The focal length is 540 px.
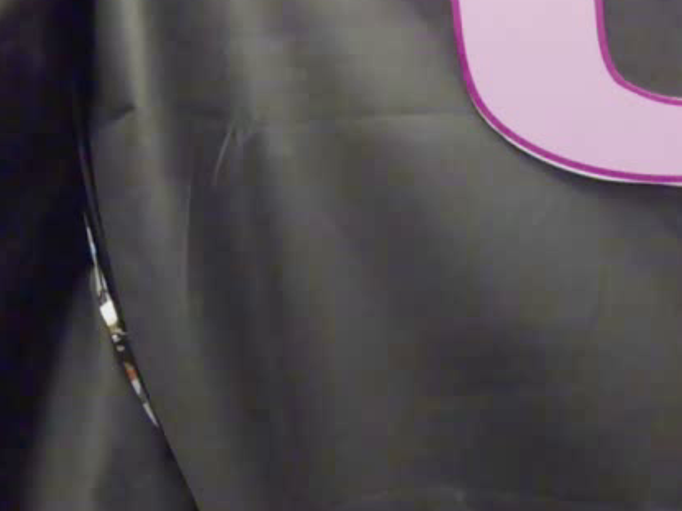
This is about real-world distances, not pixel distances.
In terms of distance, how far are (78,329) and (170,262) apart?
93 mm

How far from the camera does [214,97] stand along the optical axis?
1.142 feet

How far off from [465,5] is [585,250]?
0.215m

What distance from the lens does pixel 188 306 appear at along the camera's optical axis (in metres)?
0.340

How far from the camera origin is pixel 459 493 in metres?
0.373

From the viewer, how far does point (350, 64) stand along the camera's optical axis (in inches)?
14.16

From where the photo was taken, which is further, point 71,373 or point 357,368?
point 357,368

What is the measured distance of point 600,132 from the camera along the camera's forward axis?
1.066ft

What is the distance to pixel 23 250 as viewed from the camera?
304 millimetres

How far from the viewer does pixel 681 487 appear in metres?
0.324

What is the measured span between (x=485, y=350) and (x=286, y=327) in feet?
0.474

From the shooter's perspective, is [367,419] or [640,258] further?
[367,419]

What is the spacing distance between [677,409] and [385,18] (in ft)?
1.287

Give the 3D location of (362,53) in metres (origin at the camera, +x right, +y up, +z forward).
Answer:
(0.009, 0.165, 0.357)

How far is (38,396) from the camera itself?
0.308 m

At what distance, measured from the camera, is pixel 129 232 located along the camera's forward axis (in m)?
0.328

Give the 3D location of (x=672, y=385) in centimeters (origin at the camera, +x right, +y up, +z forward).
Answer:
(24.4, -10.0, 33.2)

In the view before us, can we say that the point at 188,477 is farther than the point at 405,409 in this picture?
No

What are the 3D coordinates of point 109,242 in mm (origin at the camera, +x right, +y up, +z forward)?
(-151, 17, 332)

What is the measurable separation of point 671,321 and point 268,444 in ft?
1.019

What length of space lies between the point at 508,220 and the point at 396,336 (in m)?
0.122
